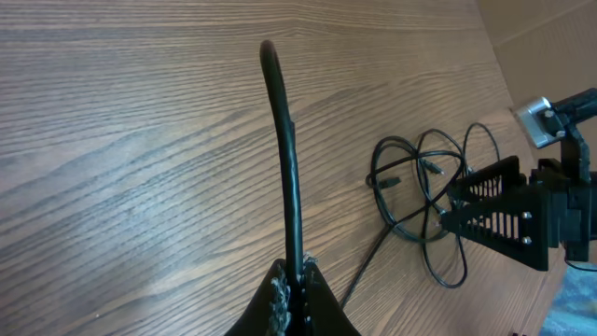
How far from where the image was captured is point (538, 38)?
2.327 feet

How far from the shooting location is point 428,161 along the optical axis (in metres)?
0.495

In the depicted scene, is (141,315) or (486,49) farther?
(486,49)

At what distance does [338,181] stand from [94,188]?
248 mm

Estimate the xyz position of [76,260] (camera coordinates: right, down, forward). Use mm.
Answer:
(-158, 65, 212)

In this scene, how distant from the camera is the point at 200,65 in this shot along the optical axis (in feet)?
0.977

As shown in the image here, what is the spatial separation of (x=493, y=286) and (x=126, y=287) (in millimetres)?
578

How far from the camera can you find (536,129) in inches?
10.07

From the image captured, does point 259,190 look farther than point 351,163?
No

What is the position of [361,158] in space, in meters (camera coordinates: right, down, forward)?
(0.082, -0.014, 0.403)

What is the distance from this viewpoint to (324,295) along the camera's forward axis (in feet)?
0.234

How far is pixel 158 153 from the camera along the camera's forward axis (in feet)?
0.848

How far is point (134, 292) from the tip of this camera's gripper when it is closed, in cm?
19.2

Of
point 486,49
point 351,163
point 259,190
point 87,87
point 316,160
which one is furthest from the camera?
point 486,49

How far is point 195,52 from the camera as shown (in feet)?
0.977

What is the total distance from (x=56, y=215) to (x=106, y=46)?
5.61 inches

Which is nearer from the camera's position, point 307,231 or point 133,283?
point 133,283

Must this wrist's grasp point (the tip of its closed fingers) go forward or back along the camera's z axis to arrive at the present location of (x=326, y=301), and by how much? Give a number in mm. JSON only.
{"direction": "back", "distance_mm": 26}

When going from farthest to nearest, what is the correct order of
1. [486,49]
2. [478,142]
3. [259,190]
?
[486,49] > [478,142] > [259,190]

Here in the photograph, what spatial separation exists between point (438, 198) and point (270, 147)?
0.300 m

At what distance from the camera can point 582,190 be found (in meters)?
0.227

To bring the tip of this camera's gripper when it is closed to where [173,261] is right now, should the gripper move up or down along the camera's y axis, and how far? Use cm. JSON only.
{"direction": "down", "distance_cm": 4.3}

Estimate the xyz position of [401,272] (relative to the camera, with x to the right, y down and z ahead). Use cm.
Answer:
(13.6, 13.8, 40.3)

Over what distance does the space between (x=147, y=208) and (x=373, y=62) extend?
376 millimetres

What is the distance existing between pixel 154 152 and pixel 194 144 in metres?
0.035

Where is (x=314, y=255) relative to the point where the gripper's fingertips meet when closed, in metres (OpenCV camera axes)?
(0.018, 0.060, 0.234)

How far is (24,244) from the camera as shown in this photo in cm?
19.9
